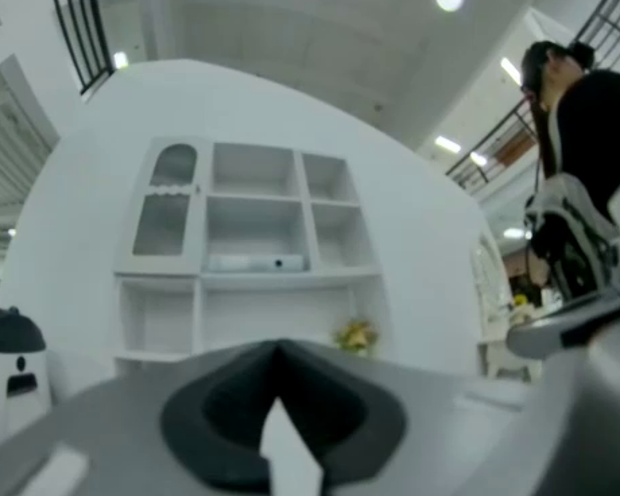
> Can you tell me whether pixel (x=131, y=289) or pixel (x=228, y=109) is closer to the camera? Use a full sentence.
When pixel (x=131, y=289) and pixel (x=228, y=109) are compared by distance to the camera, the closer is pixel (x=131, y=289).
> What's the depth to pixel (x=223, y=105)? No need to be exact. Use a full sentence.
In this image, the depth of pixel (x=223, y=105) is roughly 124 centimeters.
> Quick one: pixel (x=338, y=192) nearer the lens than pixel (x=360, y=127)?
yes
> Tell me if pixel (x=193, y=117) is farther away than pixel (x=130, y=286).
yes
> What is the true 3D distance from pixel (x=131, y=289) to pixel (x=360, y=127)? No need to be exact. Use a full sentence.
From pixel (x=131, y=289) to pixel (x=360, y=127) it is 201 centimeters.
